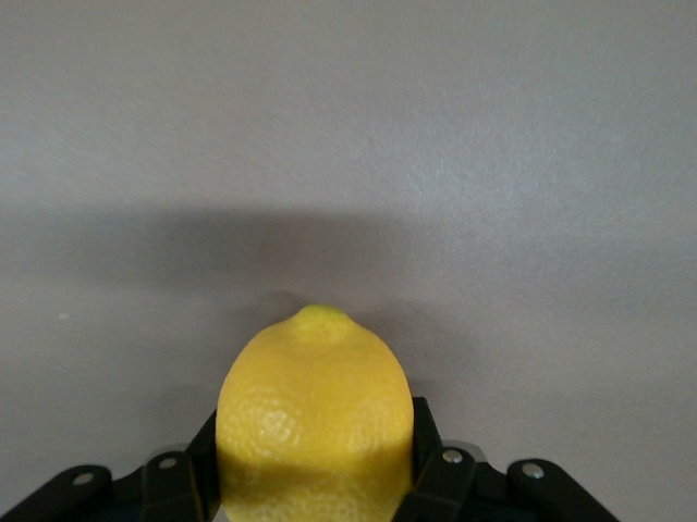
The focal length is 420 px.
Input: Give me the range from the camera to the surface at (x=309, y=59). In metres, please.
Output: 0.168
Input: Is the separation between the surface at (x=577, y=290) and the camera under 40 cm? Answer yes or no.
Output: Yes
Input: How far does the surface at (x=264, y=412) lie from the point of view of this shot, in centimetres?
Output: 11.2
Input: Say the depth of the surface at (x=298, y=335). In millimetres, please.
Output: 129
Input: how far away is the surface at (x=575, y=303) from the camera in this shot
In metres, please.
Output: 0.177
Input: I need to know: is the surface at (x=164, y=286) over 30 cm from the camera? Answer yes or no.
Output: No
